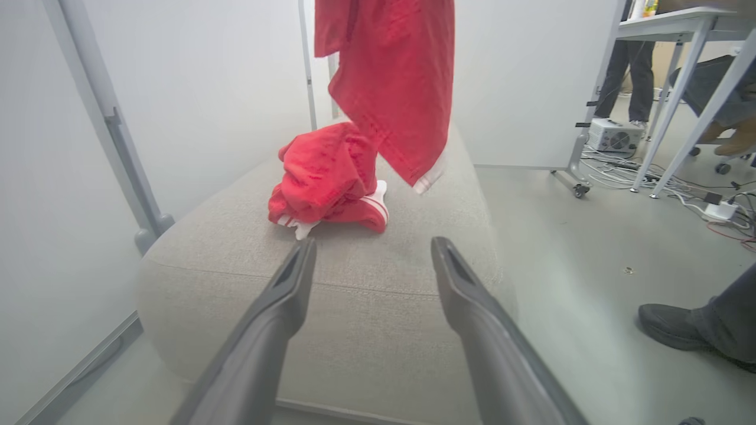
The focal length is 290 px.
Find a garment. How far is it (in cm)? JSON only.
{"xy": [390, 37], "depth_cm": 23.3}
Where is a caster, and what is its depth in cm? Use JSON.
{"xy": [581, 189], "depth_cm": 124.5}
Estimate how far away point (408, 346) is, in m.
0.341
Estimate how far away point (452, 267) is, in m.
0.090
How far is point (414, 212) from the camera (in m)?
0.440
